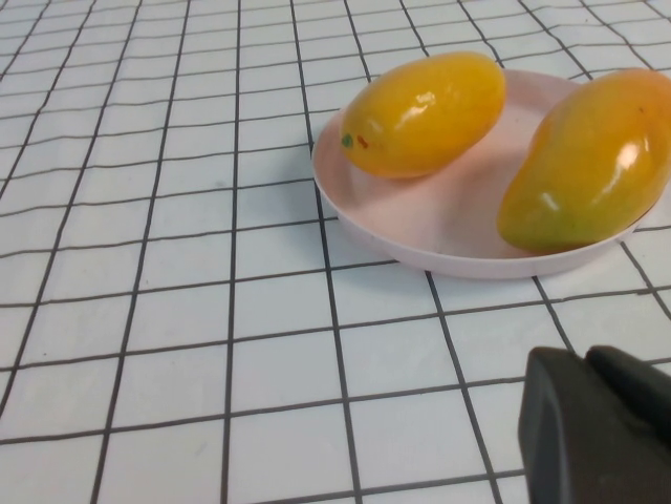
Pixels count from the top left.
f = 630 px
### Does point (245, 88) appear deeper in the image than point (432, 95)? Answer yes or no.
Yes

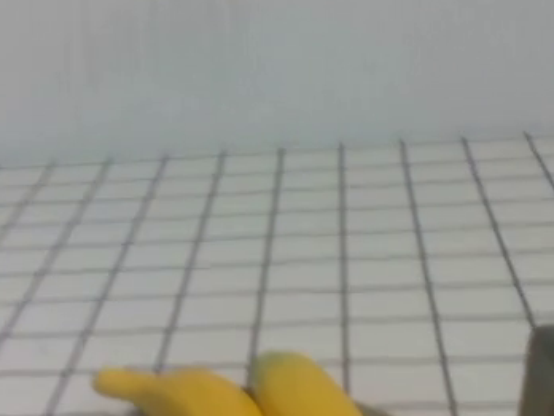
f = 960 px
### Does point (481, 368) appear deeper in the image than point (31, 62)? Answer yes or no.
No

